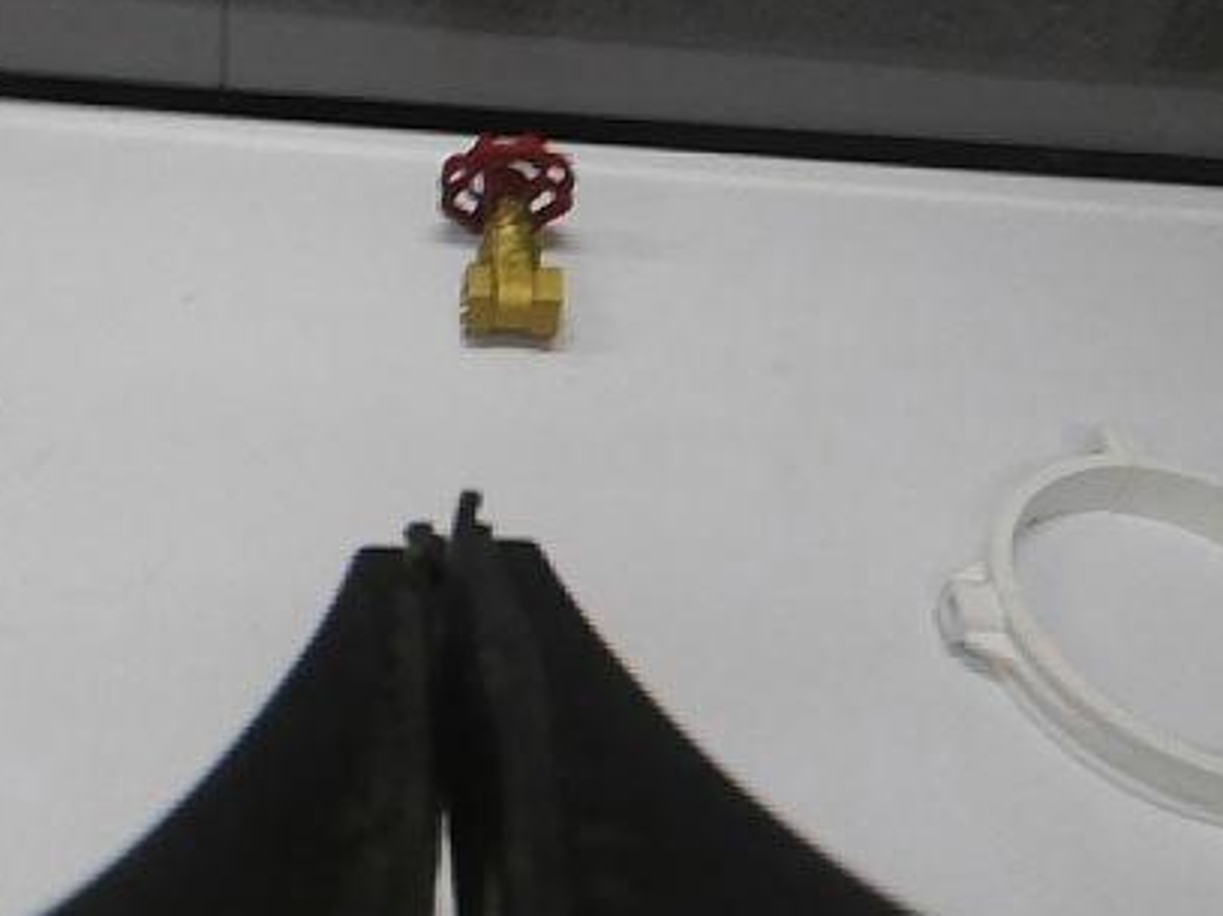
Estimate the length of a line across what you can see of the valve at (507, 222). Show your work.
Real size ≈ 7.4 cm
Edges: (507, 136), (507, 331)
Size in pixels = 331 - 136 = 195 px
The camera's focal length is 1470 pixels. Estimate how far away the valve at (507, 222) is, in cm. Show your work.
Distance from the camera = focal length * real size / size in pixels = 1470 * 7.4 / 195 = 55.8 cm
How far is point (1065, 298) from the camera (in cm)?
58.0
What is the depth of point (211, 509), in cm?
45.3
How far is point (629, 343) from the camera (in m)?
0.533
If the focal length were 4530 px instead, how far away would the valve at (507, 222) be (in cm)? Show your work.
Distance from the camera = focal length * real size / size in pixels = 4530 * 7.4 / 195 = 171.9 cm
